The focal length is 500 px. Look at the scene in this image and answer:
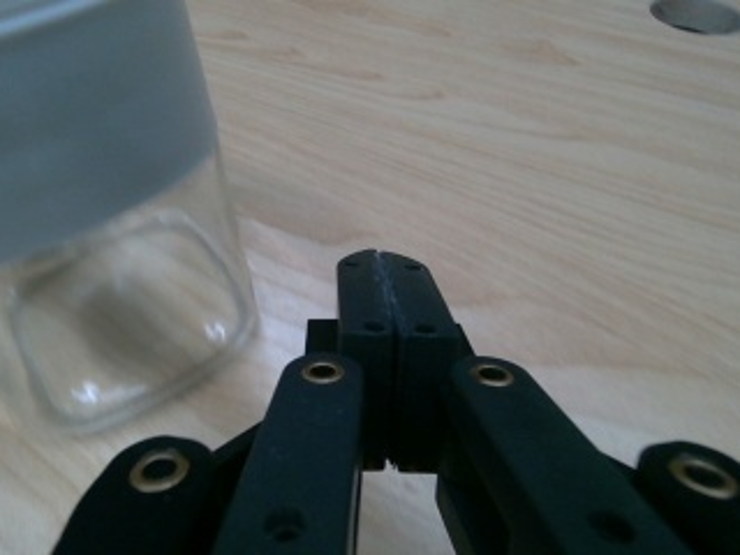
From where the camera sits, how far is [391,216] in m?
0.19

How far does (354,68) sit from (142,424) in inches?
7.84

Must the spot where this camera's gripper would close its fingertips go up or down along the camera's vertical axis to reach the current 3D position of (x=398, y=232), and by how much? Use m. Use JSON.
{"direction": "up", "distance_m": 0.023}

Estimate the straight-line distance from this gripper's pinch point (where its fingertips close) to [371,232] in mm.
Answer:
76

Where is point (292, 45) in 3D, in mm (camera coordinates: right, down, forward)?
(-43, -127, 272)

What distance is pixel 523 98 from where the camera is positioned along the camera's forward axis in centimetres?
24.3

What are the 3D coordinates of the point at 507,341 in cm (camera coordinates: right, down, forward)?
(4.2, 2.0, 15.8)

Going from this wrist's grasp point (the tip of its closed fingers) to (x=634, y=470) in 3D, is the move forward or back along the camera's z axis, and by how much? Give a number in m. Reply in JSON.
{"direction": "back", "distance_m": 0.051}

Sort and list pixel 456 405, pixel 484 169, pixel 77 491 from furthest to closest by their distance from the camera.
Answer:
pixel 484 169 → pixel 77 491 → pixel 456 405

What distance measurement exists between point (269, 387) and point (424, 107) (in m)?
0.15

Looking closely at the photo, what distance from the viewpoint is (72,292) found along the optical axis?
164 mm

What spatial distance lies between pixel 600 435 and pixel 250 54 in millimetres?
240

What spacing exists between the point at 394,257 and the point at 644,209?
0.423 feet

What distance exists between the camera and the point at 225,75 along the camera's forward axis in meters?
0.25

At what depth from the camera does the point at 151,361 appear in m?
0.15

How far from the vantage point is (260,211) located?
191 millimetres

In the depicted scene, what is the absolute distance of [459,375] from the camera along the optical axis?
0.241 feet

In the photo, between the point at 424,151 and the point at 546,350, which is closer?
the point at 546,350

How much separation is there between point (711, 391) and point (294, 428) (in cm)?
14.2

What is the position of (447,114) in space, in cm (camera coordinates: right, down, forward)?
(3.5, -7.5, 23.4)

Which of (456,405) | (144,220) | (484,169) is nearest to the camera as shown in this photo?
(456,405)

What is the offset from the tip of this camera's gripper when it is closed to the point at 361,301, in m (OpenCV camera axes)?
(-0.003, -0.002, -0.022)

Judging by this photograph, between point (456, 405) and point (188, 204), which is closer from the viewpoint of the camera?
point (456, 405)

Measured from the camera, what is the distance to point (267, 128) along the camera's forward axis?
0.22m

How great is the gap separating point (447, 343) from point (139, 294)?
0.403 ft

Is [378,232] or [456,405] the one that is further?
[378,232]

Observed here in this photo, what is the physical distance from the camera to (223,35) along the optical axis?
0.28 m
